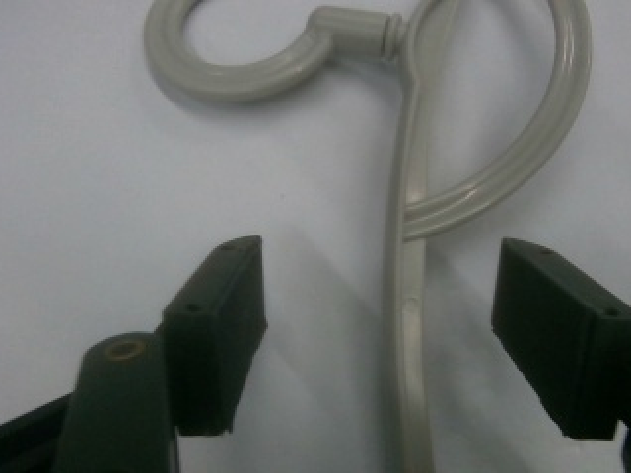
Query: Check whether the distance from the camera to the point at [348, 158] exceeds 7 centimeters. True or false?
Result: true
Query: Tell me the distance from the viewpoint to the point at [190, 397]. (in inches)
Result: Roughly 2.6 inches.
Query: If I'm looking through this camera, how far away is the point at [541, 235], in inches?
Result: The depth is 4.8 inches.
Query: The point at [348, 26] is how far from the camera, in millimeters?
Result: About 125 millimeters.
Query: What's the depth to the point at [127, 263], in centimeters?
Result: 12.1 centimeters.
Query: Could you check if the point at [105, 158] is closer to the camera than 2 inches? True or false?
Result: false
